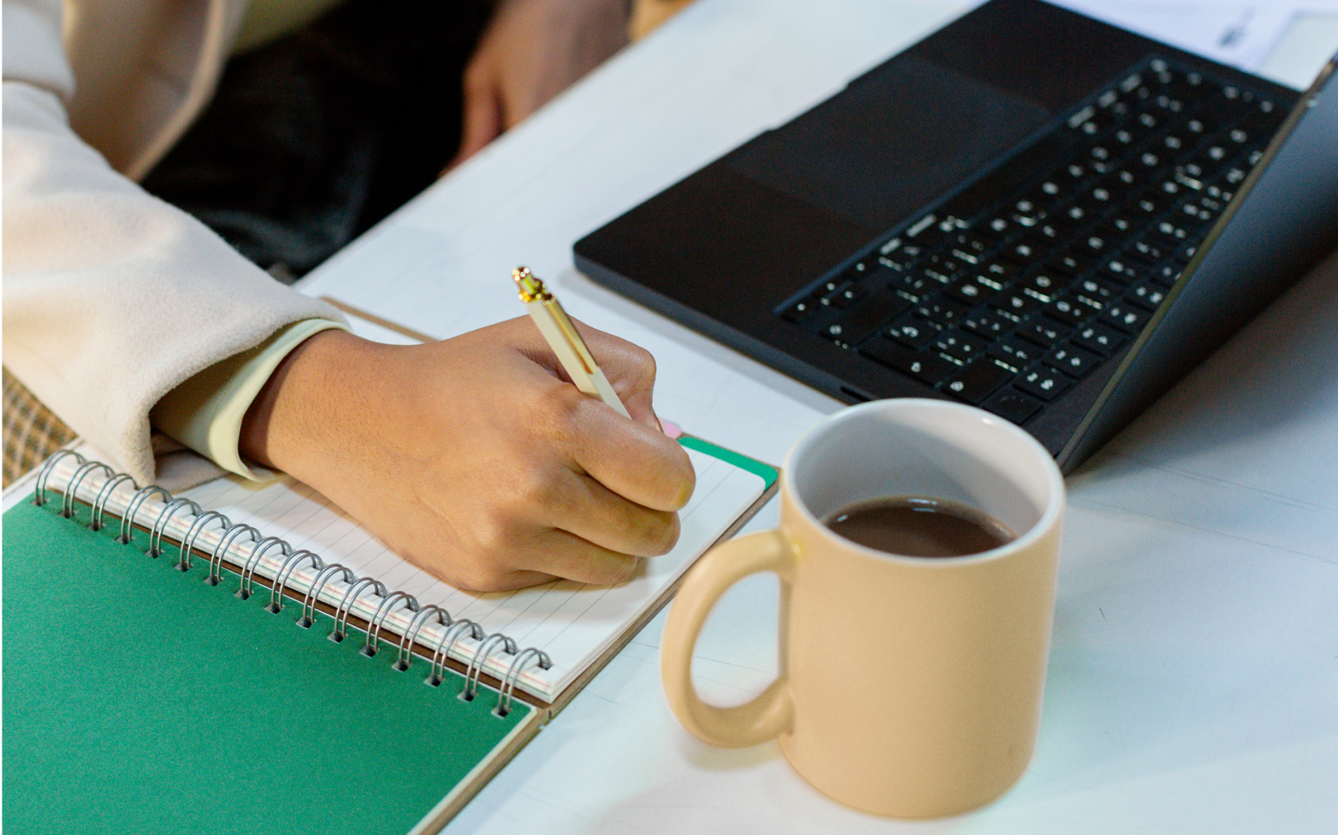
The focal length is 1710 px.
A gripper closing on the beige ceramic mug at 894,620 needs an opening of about 86 mm.
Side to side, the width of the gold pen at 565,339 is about 8 mm.
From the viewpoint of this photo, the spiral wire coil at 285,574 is 495 mm away.
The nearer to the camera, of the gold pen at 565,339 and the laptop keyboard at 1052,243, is the gold pen.
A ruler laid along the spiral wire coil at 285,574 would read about 157 mm.
